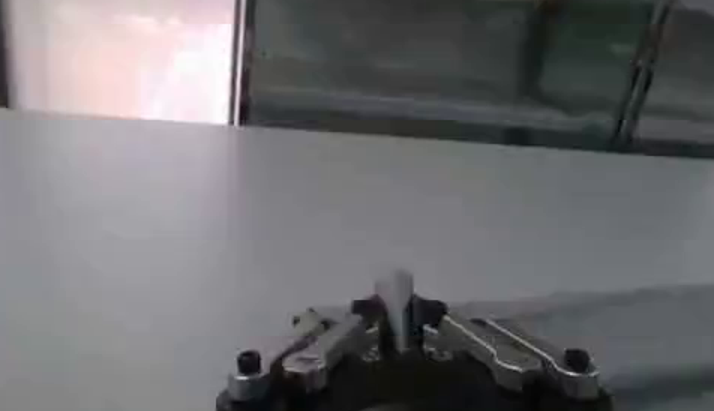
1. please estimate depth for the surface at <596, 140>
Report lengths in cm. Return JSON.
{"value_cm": 131.6}
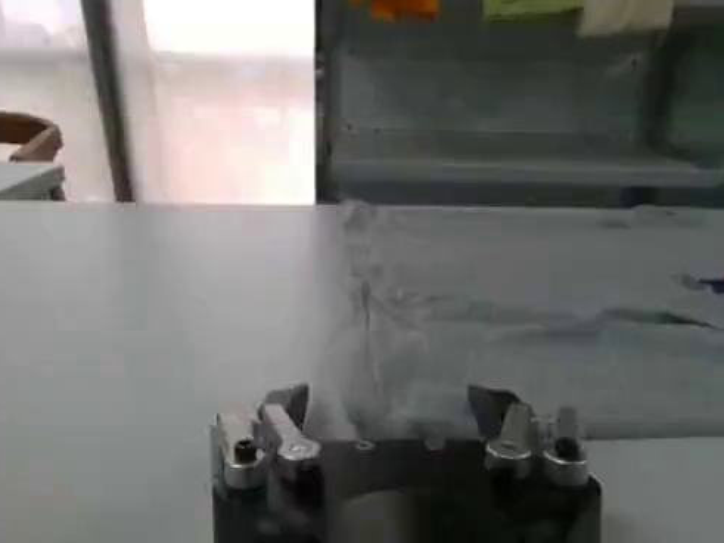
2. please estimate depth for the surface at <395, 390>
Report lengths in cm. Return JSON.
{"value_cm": 24.4}
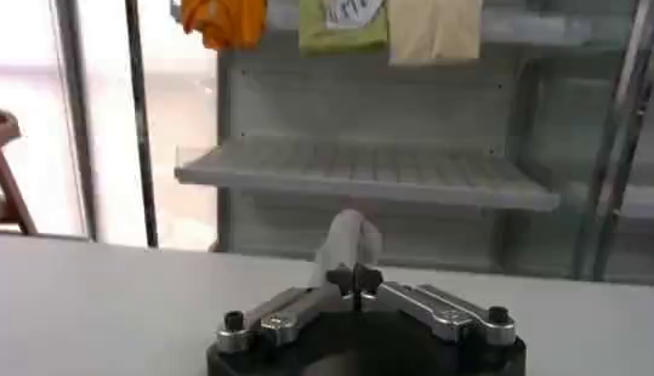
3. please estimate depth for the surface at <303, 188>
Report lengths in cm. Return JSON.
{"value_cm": 94.3}
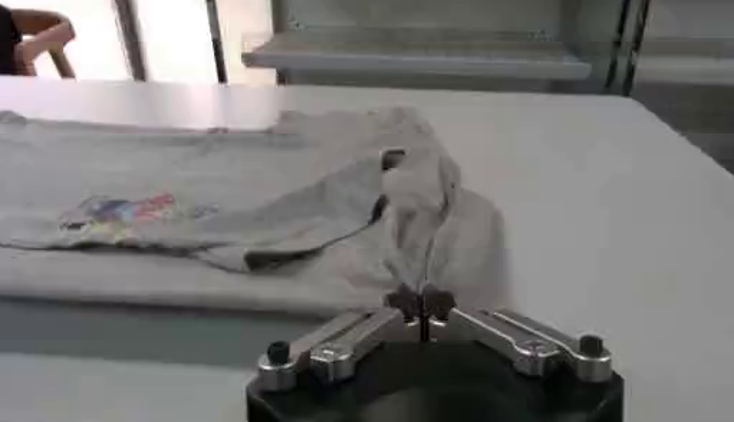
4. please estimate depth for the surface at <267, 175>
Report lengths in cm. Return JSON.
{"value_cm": 42.8}
